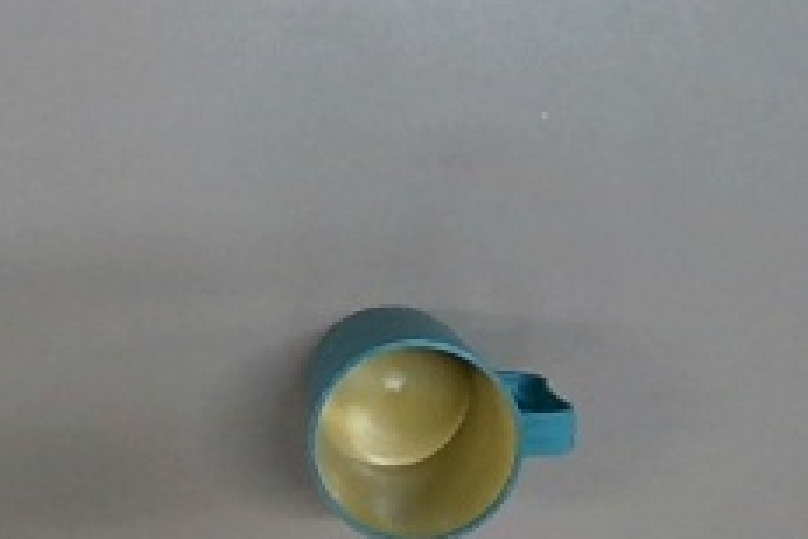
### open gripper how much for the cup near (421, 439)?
approximately 9.9 centimetres

